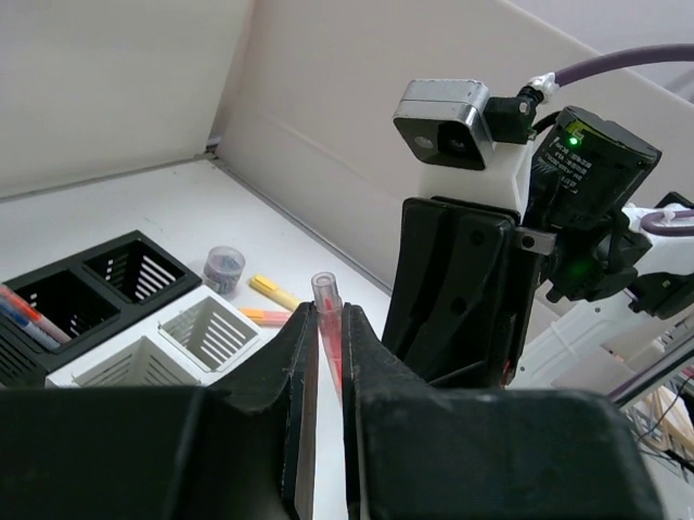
Given the spot at pixel (151, 250) and the spot at pixel (348, 202), return the one closer to the camera.
[A] the spot at pixel (151, 250) [B] the spot at pixel (348, 202)
=> A
Given the spot at pixel (47, 20) and the spot at pixel (128, 28), return the one closer to the camera.
[A] the spot at pixel (47, 20) [B] the spot at pixel (128, 28)
=> A
Given the spot at pixel (240, 142) and the spot at pixel (259, 390), return the one closer to the camera.
[A] the spot at pixel (240, 142) [B] the spot at pixel (259, 390)
=> B
Can you tell how far the spot at pixel (283, 166) is from the camera?
[A] 0.51m [B] 1.91m [C] 0.98m [D] 0.26m
=> C
How far is the spot at pixel (47, 20) located from the spot at pixel (240, 142)?
[A] 0.23m [B] 1.04m [C] 0.49m
=> C
Kindly provide the distance between the spot at pixel (283, 166) and the spot at pixel (151, 250).
[A] 0.95m [B] 0.53m [C] 0.30m [D] 0.17m
=> B
